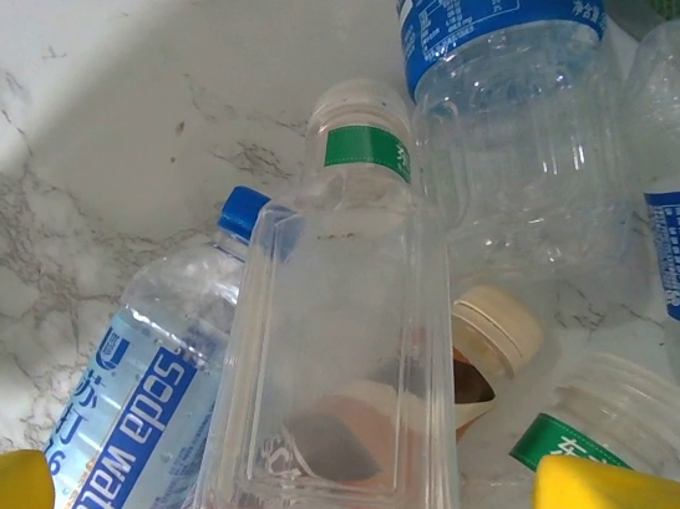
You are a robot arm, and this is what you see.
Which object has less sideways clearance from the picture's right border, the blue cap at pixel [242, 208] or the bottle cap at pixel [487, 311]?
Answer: The bottle cap
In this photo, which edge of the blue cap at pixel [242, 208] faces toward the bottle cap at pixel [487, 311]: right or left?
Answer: Right
